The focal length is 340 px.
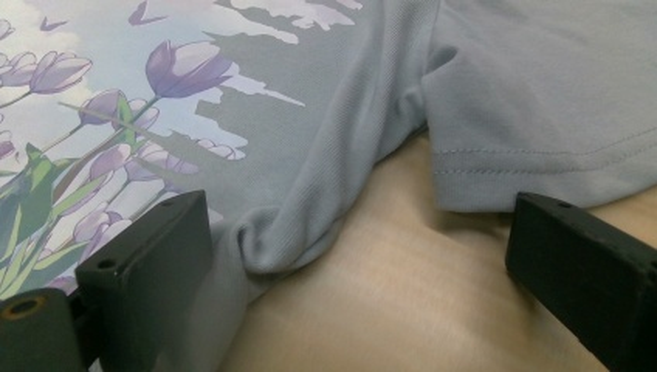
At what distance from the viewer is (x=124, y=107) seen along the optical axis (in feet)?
0.411

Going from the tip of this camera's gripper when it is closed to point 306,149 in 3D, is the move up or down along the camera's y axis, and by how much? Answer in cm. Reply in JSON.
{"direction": "up", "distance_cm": 1.9}

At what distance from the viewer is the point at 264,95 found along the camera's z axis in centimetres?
12.6

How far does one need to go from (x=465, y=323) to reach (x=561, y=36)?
12.1cm

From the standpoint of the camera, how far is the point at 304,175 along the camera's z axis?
0.094 metres

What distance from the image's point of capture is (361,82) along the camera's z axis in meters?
0.114

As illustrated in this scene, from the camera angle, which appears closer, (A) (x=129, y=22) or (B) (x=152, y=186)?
(B) (x=152, y=186)

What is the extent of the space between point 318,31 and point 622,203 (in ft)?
0.409

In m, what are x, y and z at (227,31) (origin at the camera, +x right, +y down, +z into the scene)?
(-0.043, -0.066, 0.144)

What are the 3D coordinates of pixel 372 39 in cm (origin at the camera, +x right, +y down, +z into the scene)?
(1.7, -5.5, 12.7)

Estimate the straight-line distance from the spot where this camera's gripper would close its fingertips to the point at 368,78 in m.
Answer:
0.044

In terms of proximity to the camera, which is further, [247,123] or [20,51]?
[20,51]

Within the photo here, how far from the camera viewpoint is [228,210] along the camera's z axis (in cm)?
10.4

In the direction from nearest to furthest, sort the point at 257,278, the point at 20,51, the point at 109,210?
the point at 257,278, the point at 109,210, the point at 20,51

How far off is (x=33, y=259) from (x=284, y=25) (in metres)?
0.122

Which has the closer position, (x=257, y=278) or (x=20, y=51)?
(x=257, y=278)

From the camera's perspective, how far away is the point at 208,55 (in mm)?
138

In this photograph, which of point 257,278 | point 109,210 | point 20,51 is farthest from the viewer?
point 20,51

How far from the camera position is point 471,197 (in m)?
0.094

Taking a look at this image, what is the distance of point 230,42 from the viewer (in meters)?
0.141

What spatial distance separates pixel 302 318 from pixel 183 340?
0.099ft

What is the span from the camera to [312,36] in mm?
140

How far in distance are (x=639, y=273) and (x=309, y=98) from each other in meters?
0.102

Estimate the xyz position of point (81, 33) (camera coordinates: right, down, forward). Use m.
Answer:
(-0.108, -0.067, 0.147)

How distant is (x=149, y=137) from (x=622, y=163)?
0.158 m

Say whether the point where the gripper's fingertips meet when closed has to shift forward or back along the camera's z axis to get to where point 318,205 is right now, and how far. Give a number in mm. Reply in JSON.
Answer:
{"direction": "back", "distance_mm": 20}

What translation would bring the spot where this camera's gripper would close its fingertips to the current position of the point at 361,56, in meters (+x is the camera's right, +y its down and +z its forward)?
(0.003, -0.053, 0.009)
